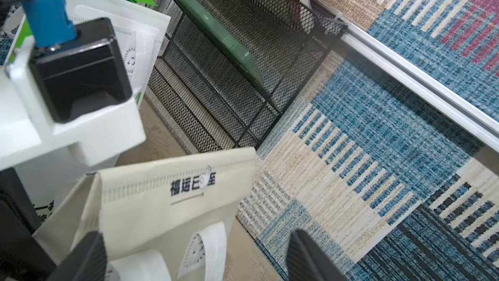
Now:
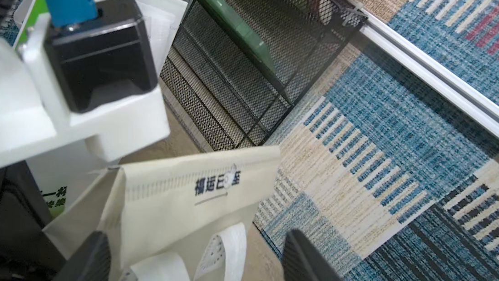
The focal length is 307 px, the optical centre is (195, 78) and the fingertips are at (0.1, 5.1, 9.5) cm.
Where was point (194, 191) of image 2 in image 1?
[169, 192]
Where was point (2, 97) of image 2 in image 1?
out of view
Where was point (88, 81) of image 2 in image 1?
[68, 94]
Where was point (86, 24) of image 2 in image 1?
[66, 44]
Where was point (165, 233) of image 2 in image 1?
[142, 231]
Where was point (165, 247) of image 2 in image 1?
[143, 244]
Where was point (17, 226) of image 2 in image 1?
[8, 231]
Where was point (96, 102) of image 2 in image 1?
[77, 112]
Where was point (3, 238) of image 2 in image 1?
out of view
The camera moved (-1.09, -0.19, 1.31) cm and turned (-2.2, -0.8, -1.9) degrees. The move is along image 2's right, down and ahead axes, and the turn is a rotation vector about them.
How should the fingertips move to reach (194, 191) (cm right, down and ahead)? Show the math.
In image 1: (169, 192)
Lens distortion: small
With the camera's turn undone = (169, 192) rotated by (2.2, 0.8, 1.9) degrees = (170, 178)
Parallax in x = 170 - 194 = -24 px
Pixels from centre = 170 - 195 = -25 px
Depth = (focal length * move right - pixels from centre * move ahead) / parallax = (307 * (-1.09) - (-25) * 1.31) / (-24) = (-334.63 - (-32.75)) / (-24) = -301.88 / (-24) = 12.6 cm
Right of the camera ~ -0.1 cm
Down from the camera ~ 4.3 cm
From the fingertips = (right, down, depth) - fingertips = (-0.1, 4.3, 12.6) - (0.1, 5.1, 9.5) = (-0.2, -0.8, 3.1) cm
If I closed now, would that point be between the fingertips? no
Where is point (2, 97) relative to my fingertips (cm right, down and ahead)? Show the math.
In image 1: out of view, so can't triangulate
Depth by eye ~ 9.8 cm
Right of the camera = (x - centre x) * depth / focal length = (2 - 195) * 9.8 / 307 = -6.2 cm
Down from the camera = (y - centre y) * depth / focal length = (97 - 78) * 9.8 / 307 = 0.6 cm
From the fingertips = (right, down, depth) - fingertips = (-6.2, 0.6, 9.8) - (0.1, 5.1, 9.5) = (-6.3, -4.5, 0.3) cm
If I closed now, would that point be between the fingertips? no
